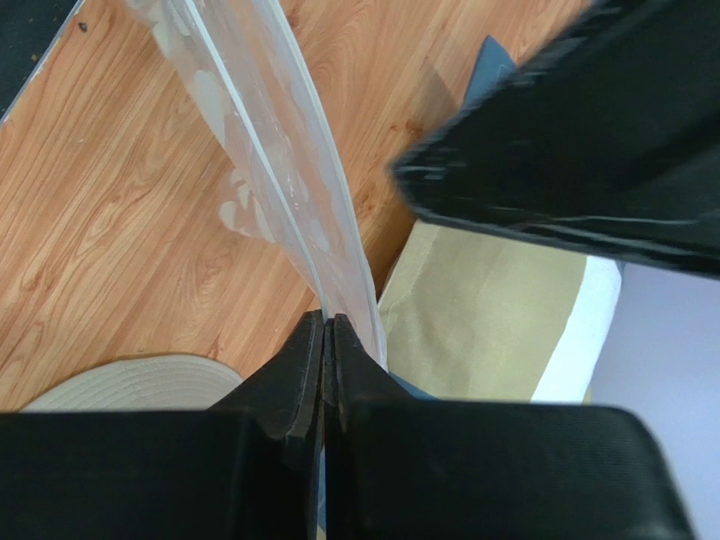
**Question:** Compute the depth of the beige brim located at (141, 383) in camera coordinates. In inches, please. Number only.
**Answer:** 12.8

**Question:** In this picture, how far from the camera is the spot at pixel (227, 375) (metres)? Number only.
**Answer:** 0.392

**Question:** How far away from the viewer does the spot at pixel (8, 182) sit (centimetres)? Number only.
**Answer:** 26.2

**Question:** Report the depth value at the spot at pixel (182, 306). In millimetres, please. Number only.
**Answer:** 358

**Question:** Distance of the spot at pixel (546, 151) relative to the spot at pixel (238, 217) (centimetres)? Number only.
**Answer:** 31.7

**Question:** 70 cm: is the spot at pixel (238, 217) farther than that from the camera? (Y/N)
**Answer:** N

